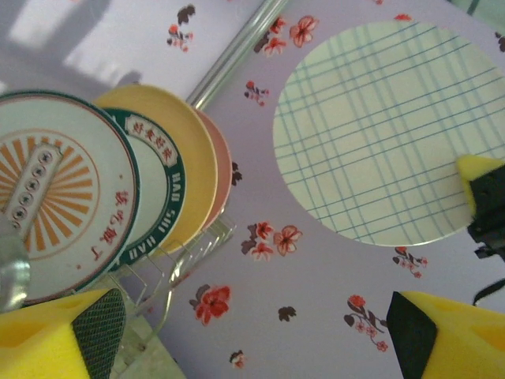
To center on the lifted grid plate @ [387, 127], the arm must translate right.
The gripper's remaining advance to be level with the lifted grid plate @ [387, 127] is 266 millimetres.
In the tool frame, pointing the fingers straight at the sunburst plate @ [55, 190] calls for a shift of 173 millimetres to the left and 57 millimetres down.
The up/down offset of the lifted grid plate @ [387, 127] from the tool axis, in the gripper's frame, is 35 millimetres down.
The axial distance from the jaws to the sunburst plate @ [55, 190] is 158 millimetres.
